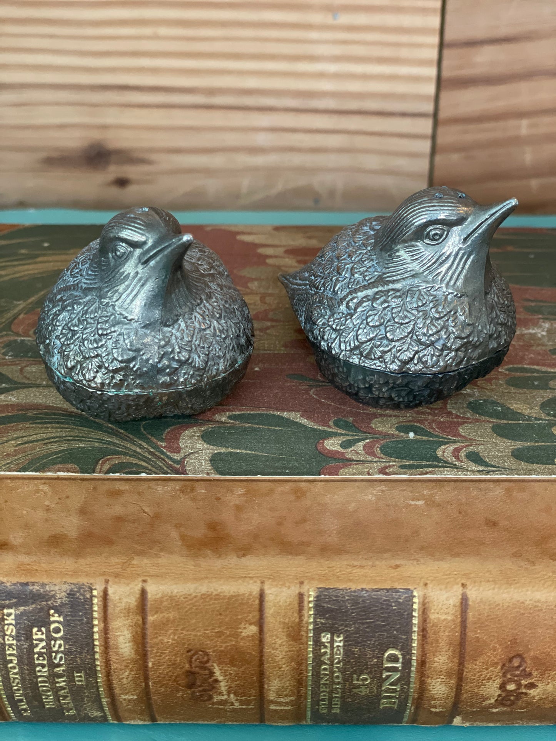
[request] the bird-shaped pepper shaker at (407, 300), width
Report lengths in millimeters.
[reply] 41
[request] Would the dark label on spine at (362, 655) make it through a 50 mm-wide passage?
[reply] Yes
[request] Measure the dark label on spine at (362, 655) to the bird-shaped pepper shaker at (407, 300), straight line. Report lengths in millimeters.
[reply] 71
